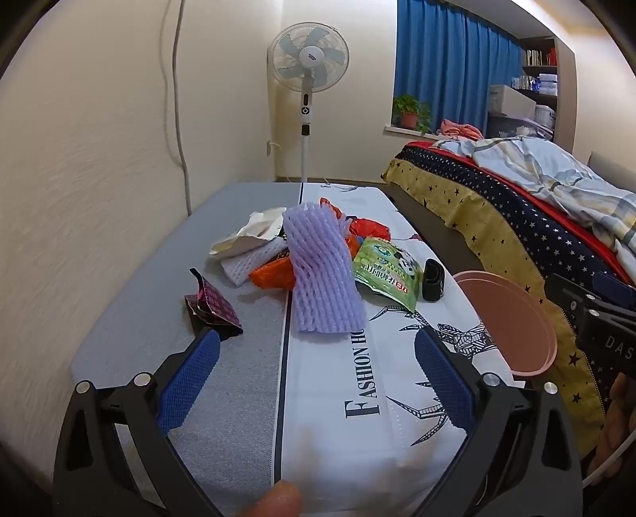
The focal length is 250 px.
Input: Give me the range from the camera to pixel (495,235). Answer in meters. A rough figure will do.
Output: 0.47 meters, roughly.
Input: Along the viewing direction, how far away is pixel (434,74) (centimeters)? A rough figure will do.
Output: Pixel (434,74) sits about 167 centimeters away.
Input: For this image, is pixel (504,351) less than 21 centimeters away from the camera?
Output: nope
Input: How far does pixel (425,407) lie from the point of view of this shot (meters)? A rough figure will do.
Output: Approximately 0.17 meters.
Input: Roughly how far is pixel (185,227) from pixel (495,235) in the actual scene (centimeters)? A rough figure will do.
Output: Somewhere around 68 centimeters.
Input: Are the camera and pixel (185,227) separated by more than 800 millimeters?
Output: nope
